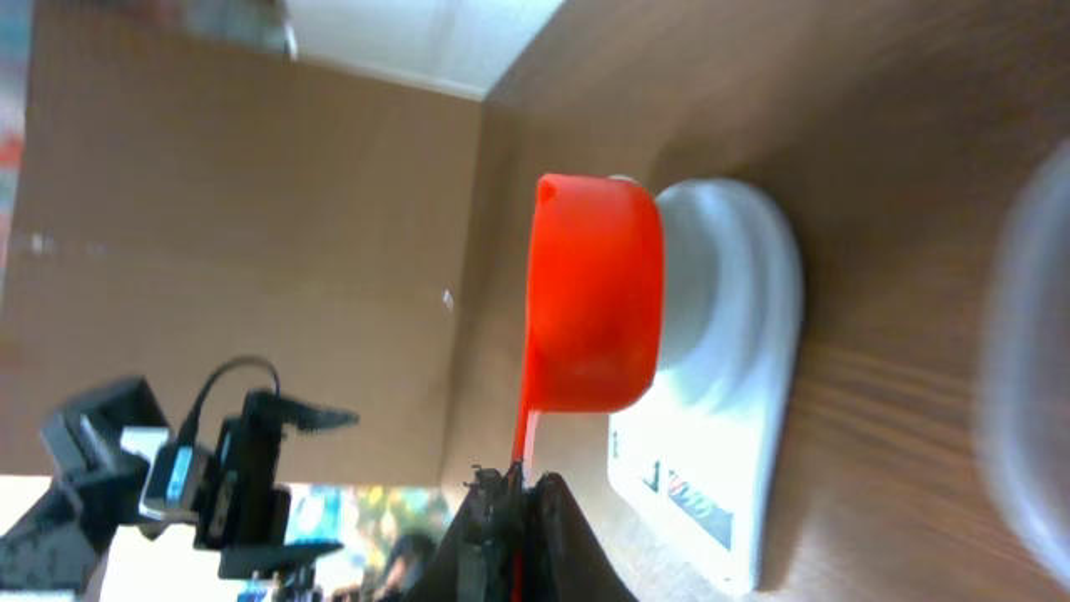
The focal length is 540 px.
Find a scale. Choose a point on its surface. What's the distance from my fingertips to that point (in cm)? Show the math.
Where the fingertips would meet: pixel (529, 500), depth ≈ 9.5 cm
Scale: pixel (696, 435), depth ≈ 31.4 cm
Ahead = object depth − fingertip depth = 31.4 − 9.5 = 21.9 cm
Right of the fingertips ≈ 9.6 cm
Down from the fingertips ≈ 4.3 cm
Distance = √(ahead² + right² + down²) = √(21.9² + 9.6² + 4.3²) = 24.3 cm
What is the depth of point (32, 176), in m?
0.897
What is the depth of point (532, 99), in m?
0.776
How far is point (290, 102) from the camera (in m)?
1.004
